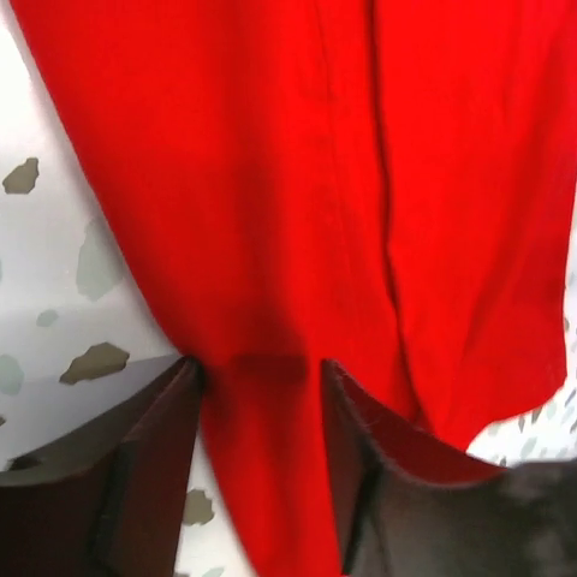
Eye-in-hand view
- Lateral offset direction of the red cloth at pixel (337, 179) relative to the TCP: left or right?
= right
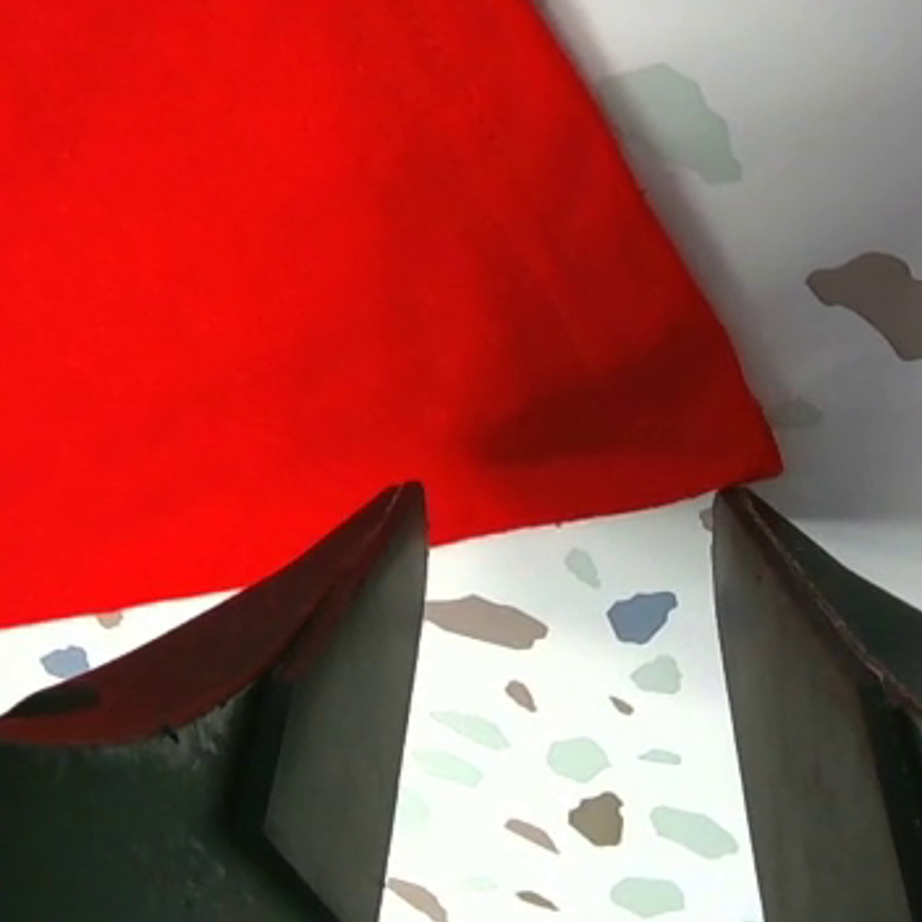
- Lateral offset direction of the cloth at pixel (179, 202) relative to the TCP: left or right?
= left
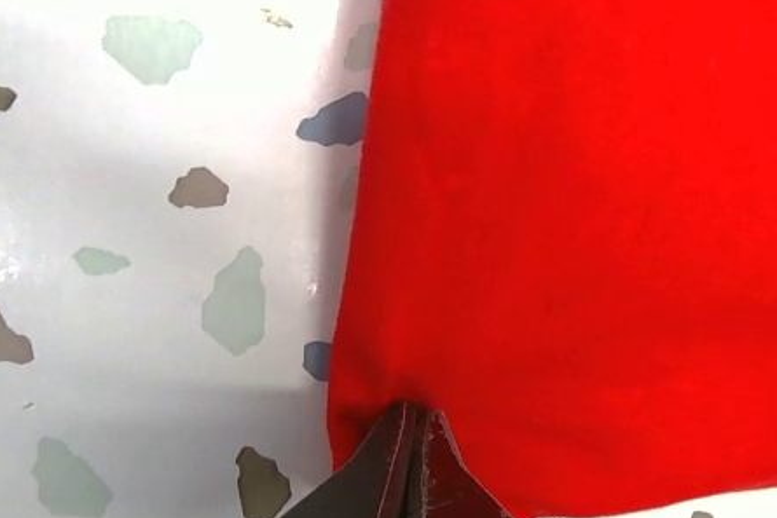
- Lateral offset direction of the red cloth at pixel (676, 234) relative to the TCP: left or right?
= right
